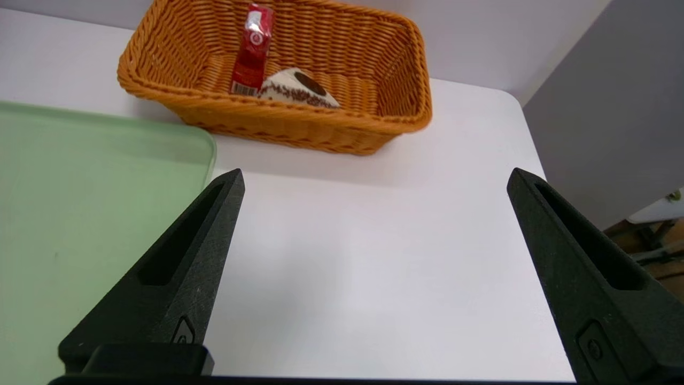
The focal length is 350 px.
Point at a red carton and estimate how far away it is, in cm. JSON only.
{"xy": [250, 63], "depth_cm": 36.3}
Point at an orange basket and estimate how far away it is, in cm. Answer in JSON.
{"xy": [352, 44], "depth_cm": 44.2}
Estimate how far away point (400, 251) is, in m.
0.354
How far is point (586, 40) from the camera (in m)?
0.583
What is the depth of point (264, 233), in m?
0.340
